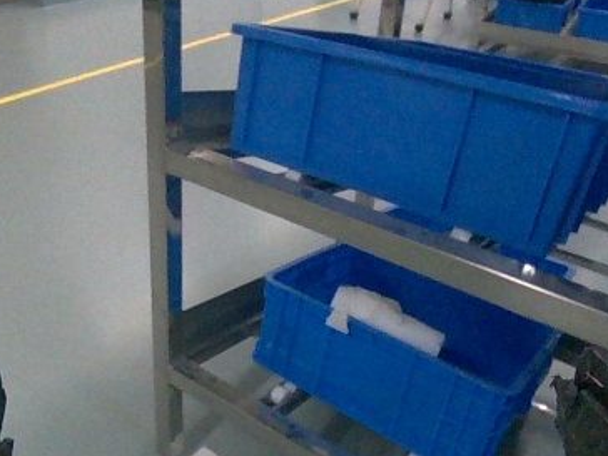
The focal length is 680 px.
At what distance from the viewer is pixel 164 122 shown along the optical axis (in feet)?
3.027

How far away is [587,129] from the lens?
0.704 metres

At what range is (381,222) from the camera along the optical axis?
795 mm

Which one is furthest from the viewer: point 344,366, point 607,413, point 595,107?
point 344,366

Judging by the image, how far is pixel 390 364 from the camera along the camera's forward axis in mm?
1029

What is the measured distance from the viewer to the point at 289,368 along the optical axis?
44.58 inches

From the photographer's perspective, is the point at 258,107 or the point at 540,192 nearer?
the point at 540,192

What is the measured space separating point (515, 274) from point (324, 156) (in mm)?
277

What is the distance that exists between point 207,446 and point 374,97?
2.797 feet

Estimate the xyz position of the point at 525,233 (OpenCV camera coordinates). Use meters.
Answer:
(0.236, 0.006, 0.757)

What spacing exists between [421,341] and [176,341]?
16.25 inches

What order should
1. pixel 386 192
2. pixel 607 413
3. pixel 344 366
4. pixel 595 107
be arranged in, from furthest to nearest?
1. pixel 344 366
2. pixel 386 192
3. pixel 595 107
4. pixel 607 413

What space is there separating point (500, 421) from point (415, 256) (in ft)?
1.150

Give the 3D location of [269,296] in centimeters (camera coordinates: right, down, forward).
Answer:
(-5.9, 11.4, 112.5)

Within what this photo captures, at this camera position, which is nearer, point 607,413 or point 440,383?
point 607,413

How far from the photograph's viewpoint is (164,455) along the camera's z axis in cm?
128.8

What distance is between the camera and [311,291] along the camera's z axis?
125.4 centimetres

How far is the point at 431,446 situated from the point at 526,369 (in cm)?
17.8

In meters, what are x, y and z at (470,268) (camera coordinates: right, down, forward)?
(0.174, 0.043, 0.741)

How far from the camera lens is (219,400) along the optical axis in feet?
3.601

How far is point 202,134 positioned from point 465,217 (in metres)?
0.403

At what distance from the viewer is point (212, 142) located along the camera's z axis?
982 mm
